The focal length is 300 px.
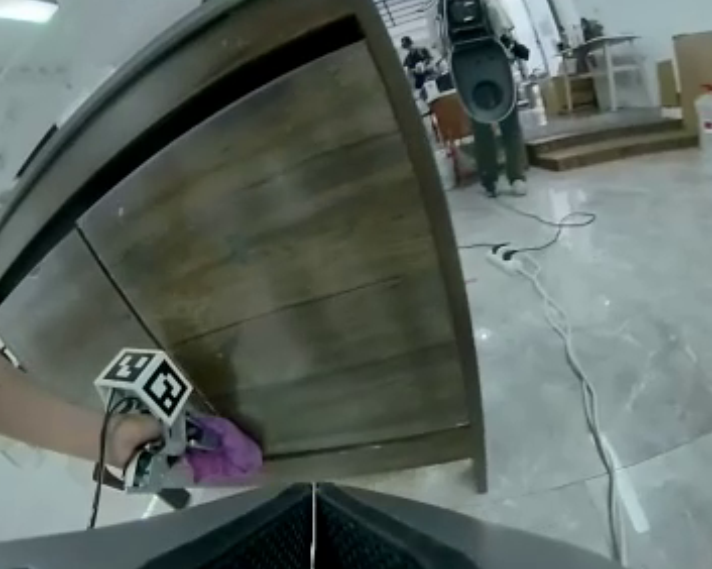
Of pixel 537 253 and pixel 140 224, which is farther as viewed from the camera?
pixel 537 253

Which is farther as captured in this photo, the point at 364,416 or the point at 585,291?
the point at 585,291

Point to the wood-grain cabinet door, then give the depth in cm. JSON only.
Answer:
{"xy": [269, 285], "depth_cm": 31.3}

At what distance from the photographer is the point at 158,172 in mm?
264

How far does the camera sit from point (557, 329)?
780mm

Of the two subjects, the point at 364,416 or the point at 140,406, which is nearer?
the point at 140,406

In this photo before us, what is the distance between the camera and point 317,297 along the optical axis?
0.317 metres

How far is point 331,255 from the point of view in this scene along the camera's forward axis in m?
0.298

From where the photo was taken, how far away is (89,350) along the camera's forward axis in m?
0.359

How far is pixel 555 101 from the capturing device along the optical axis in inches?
142.12

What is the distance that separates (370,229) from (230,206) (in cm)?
13.3

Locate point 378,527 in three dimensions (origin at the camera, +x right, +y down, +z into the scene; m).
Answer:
(0.008, 0.066, 0.069)

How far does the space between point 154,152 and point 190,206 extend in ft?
0.216

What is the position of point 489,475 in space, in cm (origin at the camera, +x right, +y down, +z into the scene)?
(26.6, 35.1, 50.1)

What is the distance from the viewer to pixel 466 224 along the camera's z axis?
1726 mm

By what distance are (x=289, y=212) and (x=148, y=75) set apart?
187 millimetres

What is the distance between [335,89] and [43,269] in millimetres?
436

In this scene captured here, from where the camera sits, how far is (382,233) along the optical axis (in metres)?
0.288
